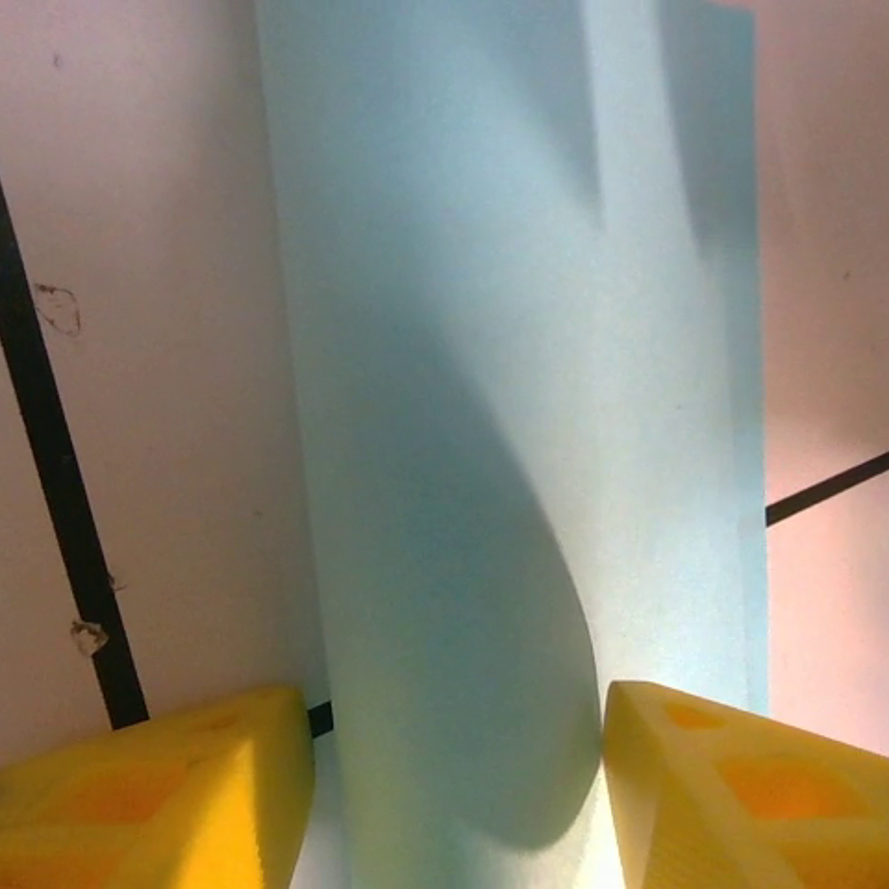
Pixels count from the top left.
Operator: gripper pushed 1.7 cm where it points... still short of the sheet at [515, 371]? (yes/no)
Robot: Yes.
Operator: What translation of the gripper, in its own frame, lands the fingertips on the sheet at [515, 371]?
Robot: 0.9 cm to the right, 3.7 cm up and 2.7 cm forward.
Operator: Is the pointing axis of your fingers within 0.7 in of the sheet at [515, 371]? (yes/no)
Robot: No.
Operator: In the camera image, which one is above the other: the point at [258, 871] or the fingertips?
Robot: The fingertips.
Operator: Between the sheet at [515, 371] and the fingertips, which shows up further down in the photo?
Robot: The fingertips.
